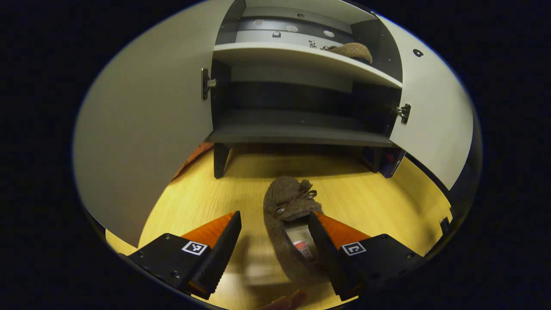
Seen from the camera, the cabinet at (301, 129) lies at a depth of 28 centimeters.
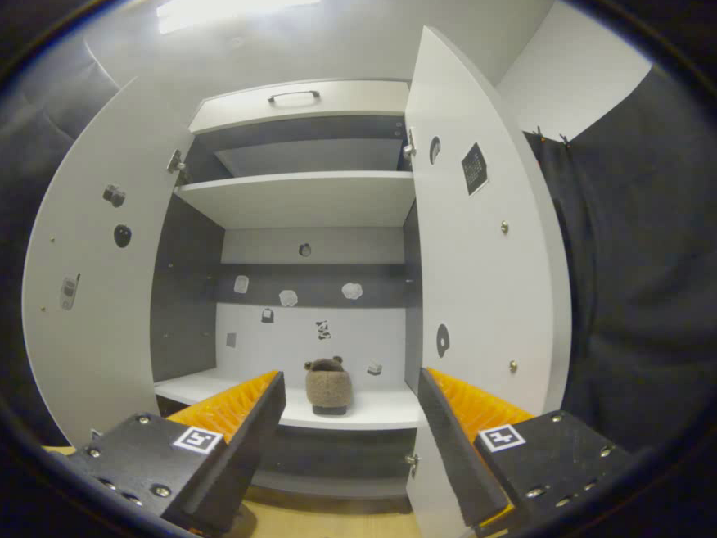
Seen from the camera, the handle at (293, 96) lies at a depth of 45 centimeters.
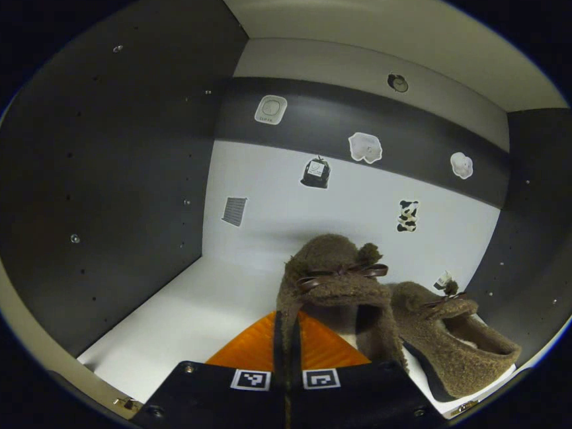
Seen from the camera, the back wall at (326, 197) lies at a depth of 26 centimeters.
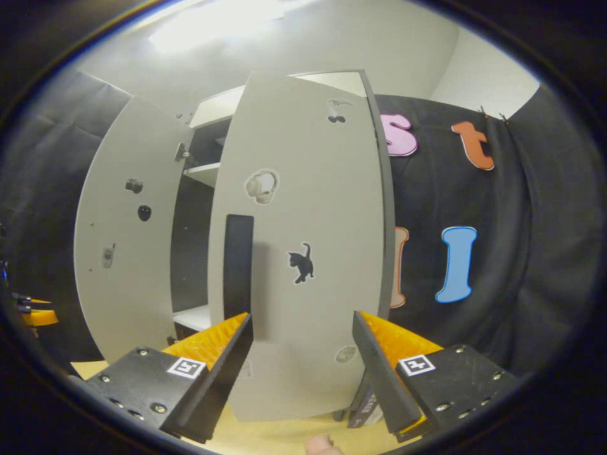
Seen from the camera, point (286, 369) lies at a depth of 24 centimeters.
